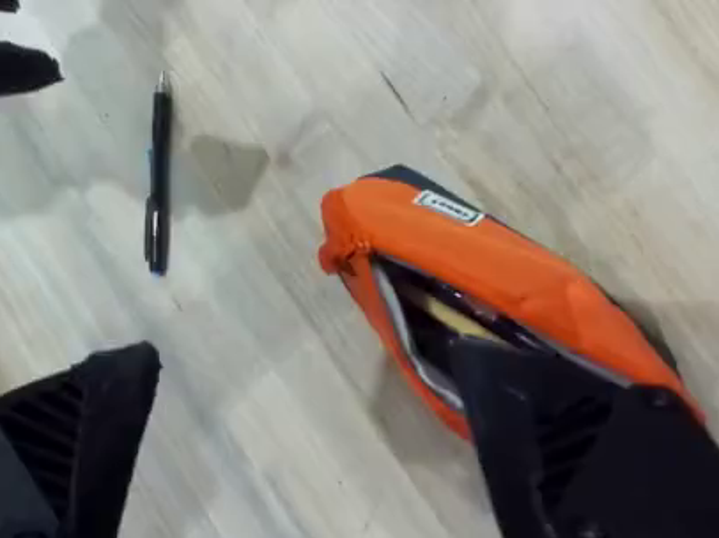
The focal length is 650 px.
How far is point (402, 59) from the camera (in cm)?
41.0
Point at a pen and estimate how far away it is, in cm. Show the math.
Pixel: (162, 98)
Edges: (156, 273), (160, 76)
Size in the image = sqrt((160 - 156)**2 + (273 - 76)**2) = 197 px
Actual size ~ 14.2 cm
Distance from the camera = focal length * actual size / size in the image = 650 * 14.2 / 197 = 46.9 cm
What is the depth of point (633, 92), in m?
0.368
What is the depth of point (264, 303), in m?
0.451
